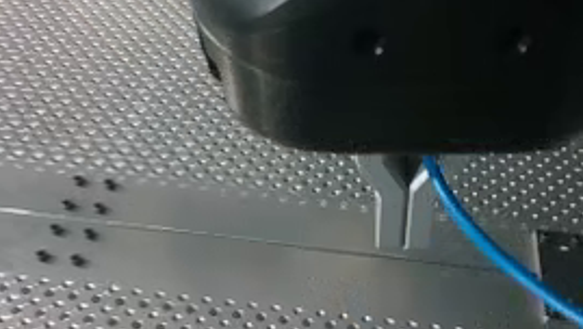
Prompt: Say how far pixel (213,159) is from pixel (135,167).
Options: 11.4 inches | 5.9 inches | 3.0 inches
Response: 3.0 inches

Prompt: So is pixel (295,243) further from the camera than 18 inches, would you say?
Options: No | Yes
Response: Yes

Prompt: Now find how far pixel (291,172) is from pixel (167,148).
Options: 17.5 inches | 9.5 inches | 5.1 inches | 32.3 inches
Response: 5.1 inches

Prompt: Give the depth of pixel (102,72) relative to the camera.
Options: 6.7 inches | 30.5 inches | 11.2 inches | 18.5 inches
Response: 30.5 inches

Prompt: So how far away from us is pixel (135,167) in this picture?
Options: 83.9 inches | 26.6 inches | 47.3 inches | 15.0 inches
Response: 26.6 inches

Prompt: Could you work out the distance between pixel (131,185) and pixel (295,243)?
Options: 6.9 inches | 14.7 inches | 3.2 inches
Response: 6.9 inches

